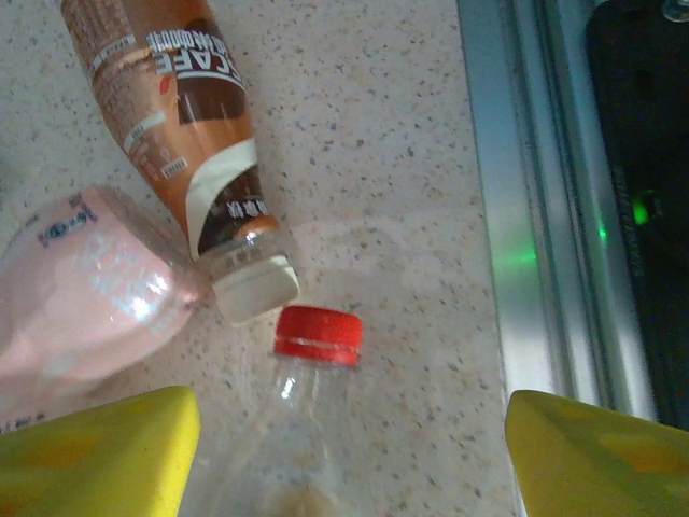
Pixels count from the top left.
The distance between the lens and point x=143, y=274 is 14.1 cm.
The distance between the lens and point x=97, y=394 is 18.5 cm.
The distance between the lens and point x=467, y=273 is 17.6 cm.
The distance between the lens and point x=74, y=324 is 13.4 cm.
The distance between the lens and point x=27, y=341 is 13.2 cm.
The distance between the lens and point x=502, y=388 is 16.5 cm.
